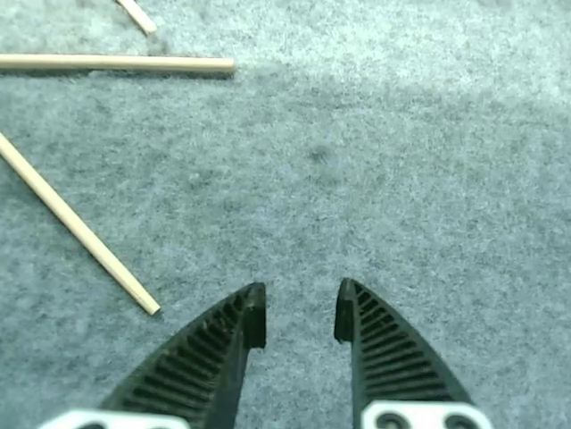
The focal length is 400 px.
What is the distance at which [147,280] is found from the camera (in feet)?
0.524

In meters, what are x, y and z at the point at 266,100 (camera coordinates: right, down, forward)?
(-0.014, -0.056, 0.196)

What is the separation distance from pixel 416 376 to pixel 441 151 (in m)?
0.144

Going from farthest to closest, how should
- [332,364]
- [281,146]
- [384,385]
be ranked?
[281,146]
[332,364]
[384,385]

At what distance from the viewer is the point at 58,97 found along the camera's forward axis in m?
0.178

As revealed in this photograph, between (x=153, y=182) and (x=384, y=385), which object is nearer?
(x=384, y=385)

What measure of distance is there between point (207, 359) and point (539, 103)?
0.228 meters

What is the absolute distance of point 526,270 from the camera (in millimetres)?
191

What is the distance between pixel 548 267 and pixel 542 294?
1.4cm

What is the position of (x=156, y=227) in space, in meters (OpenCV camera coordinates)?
(-0.058, 0.005, 0.167)

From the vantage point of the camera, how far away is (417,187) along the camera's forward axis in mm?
195

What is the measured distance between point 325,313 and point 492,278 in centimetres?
8.1

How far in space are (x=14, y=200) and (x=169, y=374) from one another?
0.388ft

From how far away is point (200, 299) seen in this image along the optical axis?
161 mm

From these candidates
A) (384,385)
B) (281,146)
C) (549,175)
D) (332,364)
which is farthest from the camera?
(549,175)

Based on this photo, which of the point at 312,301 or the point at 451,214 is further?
the point at 451,214

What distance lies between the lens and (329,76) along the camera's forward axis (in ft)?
0.682

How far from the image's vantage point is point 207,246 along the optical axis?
6.63 inches

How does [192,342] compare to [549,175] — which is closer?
[192,342]

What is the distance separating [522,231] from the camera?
198mm

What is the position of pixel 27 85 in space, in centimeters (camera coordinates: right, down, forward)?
(-11.8, -5.8, 17.7)

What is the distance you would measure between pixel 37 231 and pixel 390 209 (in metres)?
0.149

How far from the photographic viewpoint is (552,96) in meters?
0.231
